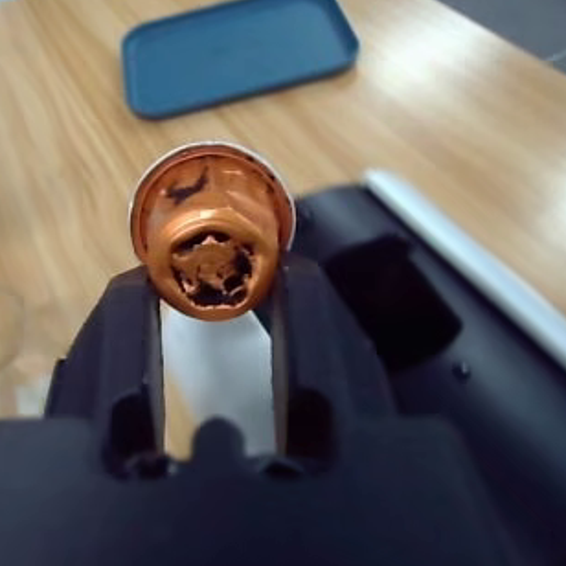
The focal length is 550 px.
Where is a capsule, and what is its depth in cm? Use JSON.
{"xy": [212, 228], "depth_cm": 10.4}
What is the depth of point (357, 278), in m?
0.15
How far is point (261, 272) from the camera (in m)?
0.11
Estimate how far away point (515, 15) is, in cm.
176.1
